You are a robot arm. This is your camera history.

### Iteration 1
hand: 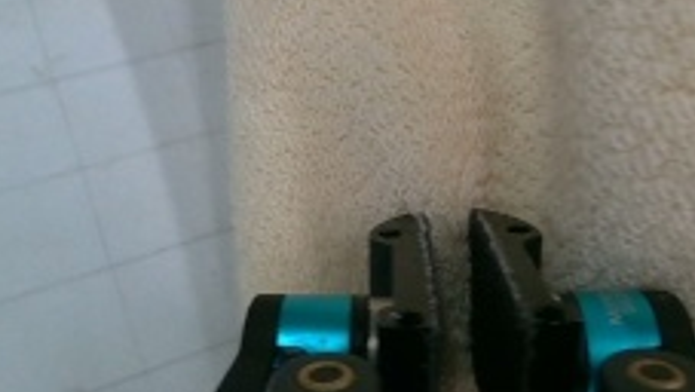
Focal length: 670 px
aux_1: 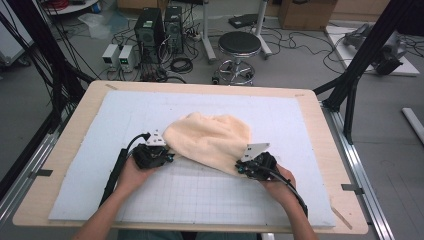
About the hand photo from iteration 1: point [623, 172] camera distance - 92 millimetres.
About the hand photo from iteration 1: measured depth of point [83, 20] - 135 millimetres.

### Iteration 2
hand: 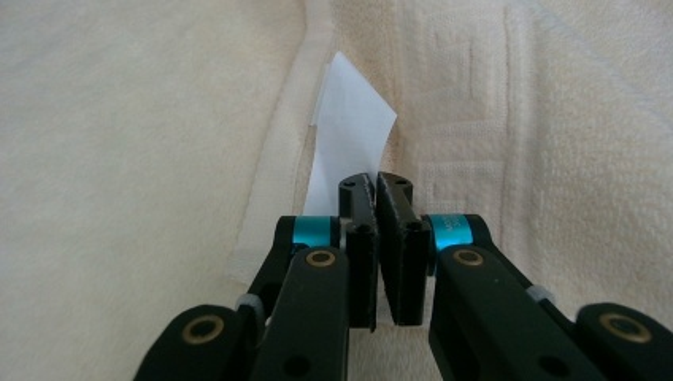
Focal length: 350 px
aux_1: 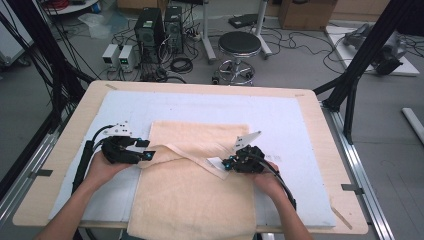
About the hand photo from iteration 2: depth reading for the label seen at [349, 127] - 124 millimetres.
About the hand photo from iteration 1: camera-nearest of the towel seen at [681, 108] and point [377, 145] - The towel seen at [681, 108].
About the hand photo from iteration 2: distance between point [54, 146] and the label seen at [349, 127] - 127 millimetres.
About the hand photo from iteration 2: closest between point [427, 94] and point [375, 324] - Point [375, 324].
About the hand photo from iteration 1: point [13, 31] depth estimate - 132 millimetres.
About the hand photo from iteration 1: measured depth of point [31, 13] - 134 millimetres.
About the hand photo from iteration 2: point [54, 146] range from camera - 146 millimetres.
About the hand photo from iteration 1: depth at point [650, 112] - 90 millimetres.
